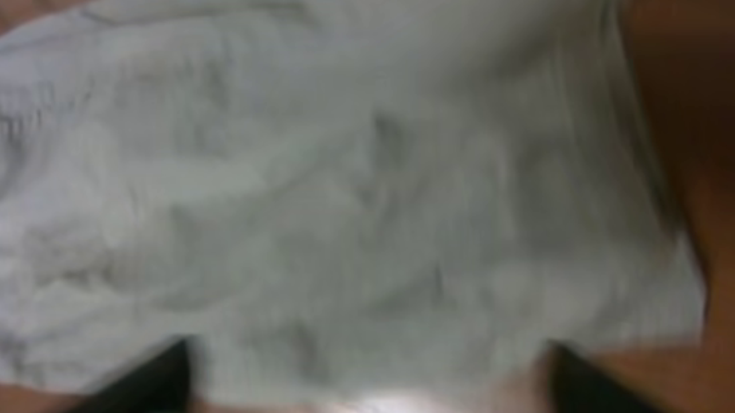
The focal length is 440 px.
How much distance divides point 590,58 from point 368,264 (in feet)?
0.47

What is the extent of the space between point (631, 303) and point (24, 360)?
41.2 centimetres

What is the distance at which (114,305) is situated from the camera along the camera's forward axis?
0.978 ft

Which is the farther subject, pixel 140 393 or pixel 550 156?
pixel 550 156

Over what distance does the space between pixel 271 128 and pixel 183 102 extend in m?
0.07

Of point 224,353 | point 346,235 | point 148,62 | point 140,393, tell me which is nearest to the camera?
point 140,393

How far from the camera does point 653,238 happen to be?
17.9 cm

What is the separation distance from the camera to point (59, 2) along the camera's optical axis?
0.34 meters

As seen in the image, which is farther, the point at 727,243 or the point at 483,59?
the point at 483,59

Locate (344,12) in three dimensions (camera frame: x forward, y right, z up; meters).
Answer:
(0.243, -0.013, 0.108)

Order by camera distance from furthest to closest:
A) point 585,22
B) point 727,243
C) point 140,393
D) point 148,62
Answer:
point 148,62 → point 585,22 → point 727,243 → point 140,393

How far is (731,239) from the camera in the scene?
168 millimetres

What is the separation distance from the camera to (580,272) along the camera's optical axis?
0.619 feet

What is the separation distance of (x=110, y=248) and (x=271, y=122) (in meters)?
0.15

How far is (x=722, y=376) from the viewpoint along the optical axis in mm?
166

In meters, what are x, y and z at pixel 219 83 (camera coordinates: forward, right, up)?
(0.275, -0.093, 0.077)

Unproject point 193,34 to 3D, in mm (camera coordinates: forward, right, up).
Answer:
(286, -114, 113)

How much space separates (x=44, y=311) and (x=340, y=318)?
0.814ft

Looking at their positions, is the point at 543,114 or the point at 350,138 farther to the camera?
the point at 350,138

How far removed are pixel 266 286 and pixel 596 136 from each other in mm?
187

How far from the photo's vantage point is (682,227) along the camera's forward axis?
17.5cm

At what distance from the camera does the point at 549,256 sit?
194 millimetres

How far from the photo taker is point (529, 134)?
0.20 meters
